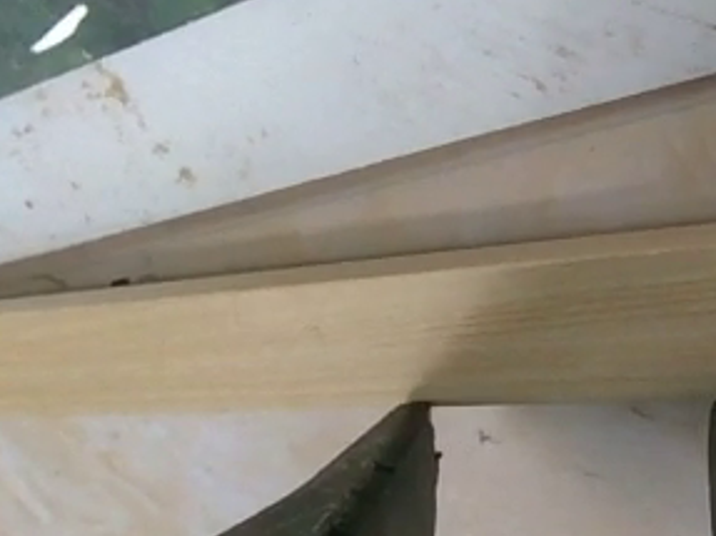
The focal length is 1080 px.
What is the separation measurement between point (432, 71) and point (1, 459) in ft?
0.52

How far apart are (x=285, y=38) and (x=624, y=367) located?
6.0 cm

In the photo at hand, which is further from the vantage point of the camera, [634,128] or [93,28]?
[93,28]

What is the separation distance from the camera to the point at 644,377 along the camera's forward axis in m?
0.14

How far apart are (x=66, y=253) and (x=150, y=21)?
0.181 ft

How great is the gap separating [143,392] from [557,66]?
0.317 ft

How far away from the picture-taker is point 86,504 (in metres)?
0.25

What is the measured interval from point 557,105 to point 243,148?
0.05 m

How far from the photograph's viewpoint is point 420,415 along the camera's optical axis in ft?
0.44

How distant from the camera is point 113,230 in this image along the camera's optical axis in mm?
183

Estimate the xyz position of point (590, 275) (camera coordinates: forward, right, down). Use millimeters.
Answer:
(131, 29, 1)

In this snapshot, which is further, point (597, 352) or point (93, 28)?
point (93, 28)

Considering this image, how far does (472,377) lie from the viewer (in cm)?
15.0

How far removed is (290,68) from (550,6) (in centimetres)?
3.8

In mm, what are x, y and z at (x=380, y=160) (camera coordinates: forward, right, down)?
(147, 4, -14)

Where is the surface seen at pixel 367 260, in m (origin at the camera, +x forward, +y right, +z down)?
(0.158, 0.002, -0.001)

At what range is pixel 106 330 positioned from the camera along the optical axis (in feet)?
0.60

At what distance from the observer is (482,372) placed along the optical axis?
14.9 cm

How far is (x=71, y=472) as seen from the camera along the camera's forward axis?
0.24 metres

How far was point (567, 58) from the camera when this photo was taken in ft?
0.40
